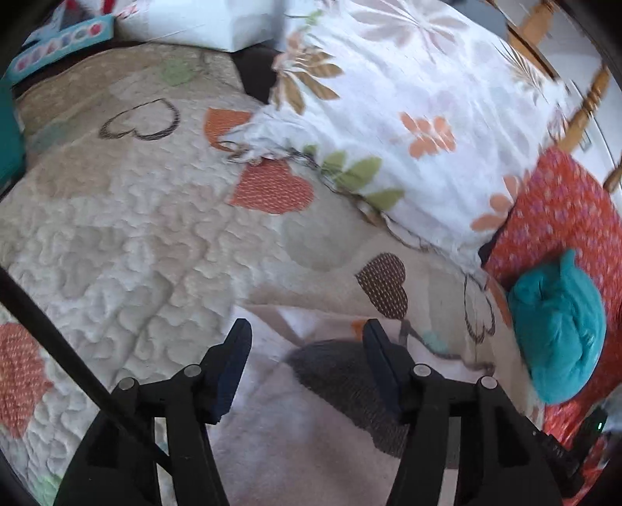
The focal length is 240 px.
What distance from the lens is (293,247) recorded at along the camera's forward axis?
0.711ft

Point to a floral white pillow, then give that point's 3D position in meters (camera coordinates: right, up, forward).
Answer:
(408, 116), at (0.118, 0.169, 0.224)

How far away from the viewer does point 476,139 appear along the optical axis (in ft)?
0.694

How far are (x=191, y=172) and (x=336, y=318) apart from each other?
0.635ft

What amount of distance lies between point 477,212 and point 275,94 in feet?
1.009

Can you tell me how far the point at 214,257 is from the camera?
0.587 ft

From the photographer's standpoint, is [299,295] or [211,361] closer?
[211,361]

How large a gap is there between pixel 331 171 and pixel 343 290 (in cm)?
14.4

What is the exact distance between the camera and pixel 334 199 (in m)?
0.270

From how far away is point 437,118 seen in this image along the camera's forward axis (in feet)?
0.725

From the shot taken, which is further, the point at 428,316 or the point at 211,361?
the point at 428,316

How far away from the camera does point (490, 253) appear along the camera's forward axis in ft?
1.273

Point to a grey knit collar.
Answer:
(342, 373)

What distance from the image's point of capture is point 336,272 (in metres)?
0.224

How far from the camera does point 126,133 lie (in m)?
0.186

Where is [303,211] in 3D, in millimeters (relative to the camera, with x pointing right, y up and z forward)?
(-4, 51, 242)

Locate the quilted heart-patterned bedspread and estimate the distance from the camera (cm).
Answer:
(136, 233), 15.2 cm

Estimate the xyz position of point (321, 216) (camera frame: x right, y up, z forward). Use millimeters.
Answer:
(15, 47, 249)

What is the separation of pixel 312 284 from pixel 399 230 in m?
0.151

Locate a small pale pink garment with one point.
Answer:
(295, 440)

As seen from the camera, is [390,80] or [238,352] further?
[390,80]
